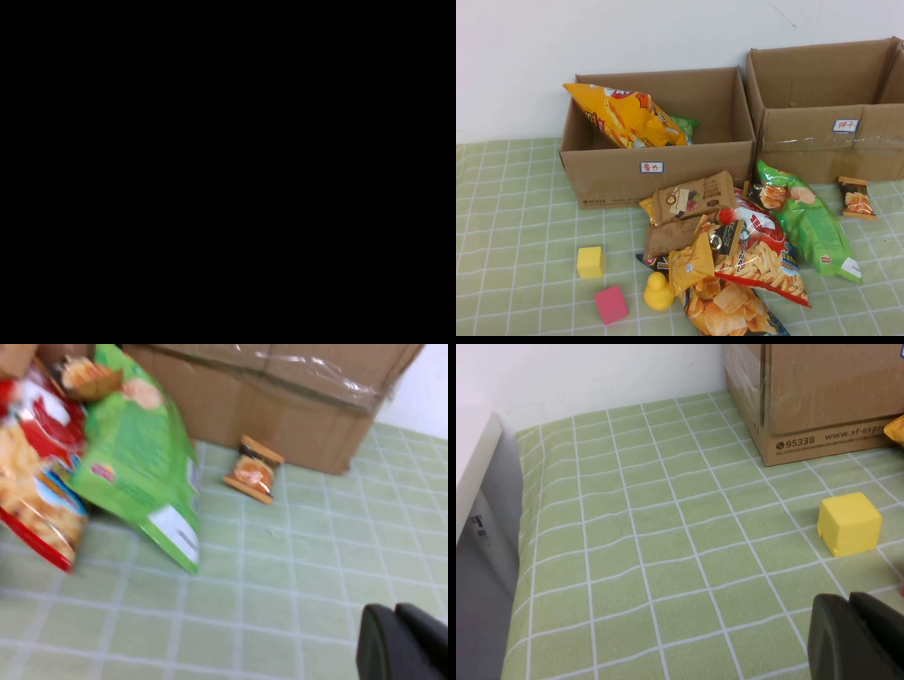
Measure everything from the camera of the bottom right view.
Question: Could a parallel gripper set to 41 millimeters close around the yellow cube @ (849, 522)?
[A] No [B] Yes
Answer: [A] No

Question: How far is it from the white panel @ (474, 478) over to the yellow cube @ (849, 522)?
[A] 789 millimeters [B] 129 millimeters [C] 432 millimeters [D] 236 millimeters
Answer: [C] 432 millimeters

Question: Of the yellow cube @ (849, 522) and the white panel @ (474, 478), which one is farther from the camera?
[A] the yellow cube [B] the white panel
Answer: [B] the white panel

